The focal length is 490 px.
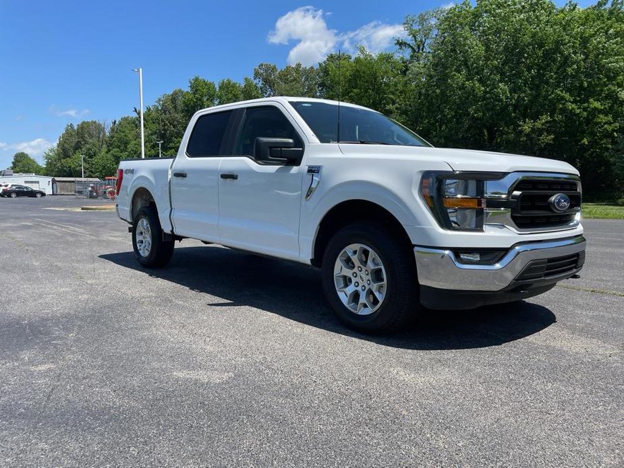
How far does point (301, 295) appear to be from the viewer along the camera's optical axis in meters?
5.53

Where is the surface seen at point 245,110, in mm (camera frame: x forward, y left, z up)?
(5523, 748, 1379)

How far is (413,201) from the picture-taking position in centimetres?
362

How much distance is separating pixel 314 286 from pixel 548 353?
293 centimetres

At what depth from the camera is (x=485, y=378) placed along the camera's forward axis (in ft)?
10.4

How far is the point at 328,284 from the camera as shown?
426 centimetres

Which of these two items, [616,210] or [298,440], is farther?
[616,210]

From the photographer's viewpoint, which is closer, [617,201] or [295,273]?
[295,273]

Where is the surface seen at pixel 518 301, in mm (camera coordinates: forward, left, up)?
(5098, -2135, -701)

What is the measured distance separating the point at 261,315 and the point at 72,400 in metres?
2.01

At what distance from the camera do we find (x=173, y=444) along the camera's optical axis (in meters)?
2.40

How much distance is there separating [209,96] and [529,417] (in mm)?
72617

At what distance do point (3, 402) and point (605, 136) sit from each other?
3799 cm

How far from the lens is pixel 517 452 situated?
232 centimetres

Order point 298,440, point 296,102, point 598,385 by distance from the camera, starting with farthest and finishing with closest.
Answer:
point 296,102
point 598,385
point 298,440

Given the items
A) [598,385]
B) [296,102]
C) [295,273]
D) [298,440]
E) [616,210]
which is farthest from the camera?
[616,210]

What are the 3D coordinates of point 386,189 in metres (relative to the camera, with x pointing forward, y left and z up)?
(3.79, -0.57, 0.34)

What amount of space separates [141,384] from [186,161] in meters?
3.58

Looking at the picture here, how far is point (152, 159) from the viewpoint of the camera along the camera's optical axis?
7098 millimetres

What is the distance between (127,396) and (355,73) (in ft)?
146

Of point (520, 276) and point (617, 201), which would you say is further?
point (617, 201)

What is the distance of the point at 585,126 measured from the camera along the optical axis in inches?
1265

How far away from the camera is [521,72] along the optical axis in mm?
31484
